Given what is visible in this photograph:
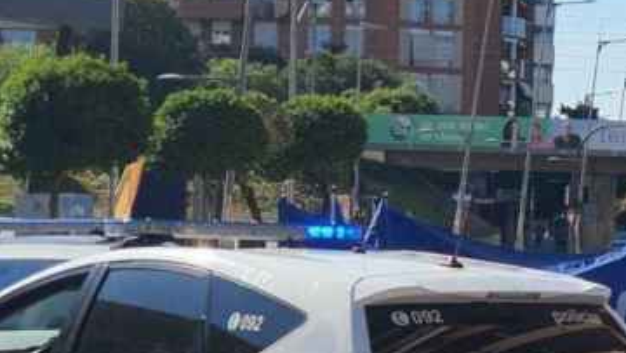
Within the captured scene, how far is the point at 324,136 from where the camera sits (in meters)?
51.8

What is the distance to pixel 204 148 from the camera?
1664 inches

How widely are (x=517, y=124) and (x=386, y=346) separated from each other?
245 feet

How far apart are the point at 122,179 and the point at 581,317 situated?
33242 mm

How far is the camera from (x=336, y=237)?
8.38 m

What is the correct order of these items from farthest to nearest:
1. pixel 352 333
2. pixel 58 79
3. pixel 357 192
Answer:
pixel 357 192 → pixel 58 79 → pixel 352 333

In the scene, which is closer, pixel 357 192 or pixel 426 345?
pixel 426 345

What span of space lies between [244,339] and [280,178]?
4649 cm

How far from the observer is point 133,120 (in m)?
38.7

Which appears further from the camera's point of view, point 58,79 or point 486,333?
point 58,79

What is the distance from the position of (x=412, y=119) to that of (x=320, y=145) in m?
27.9

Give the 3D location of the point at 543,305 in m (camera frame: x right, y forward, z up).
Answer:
(0.80, 6.46, -0.45)

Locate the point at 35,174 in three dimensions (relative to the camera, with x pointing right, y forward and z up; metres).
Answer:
(-5.75, 38.56, 0.04)

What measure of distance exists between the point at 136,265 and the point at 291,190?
51573 mm

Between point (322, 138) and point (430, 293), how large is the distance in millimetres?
45549

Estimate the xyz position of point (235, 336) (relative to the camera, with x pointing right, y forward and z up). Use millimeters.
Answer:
(-265, 6363, -547)

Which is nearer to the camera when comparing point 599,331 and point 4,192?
point 599,331

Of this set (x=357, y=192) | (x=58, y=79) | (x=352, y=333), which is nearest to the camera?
(x=352, y=333)

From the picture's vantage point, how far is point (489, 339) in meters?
6.26

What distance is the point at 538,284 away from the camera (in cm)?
648

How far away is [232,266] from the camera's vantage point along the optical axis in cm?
658

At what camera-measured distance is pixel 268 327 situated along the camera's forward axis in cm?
626

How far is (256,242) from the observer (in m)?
8.66
